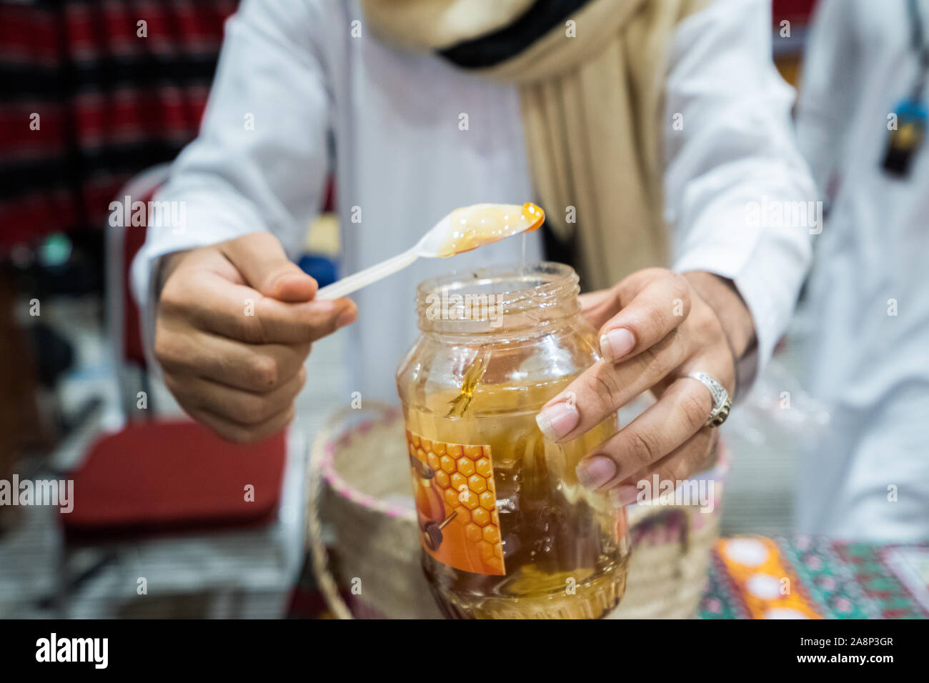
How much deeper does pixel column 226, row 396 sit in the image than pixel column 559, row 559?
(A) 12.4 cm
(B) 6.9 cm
B
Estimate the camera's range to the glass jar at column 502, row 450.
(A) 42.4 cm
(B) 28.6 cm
A
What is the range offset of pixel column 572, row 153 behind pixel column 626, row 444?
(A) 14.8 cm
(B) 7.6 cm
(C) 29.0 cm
A
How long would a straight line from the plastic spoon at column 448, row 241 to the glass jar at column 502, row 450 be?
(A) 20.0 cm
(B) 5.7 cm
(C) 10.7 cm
C
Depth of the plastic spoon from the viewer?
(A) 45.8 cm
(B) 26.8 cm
A
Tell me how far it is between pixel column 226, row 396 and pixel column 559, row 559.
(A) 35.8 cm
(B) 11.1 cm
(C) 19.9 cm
C
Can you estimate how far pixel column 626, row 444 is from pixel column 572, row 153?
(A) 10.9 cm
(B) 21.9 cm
B
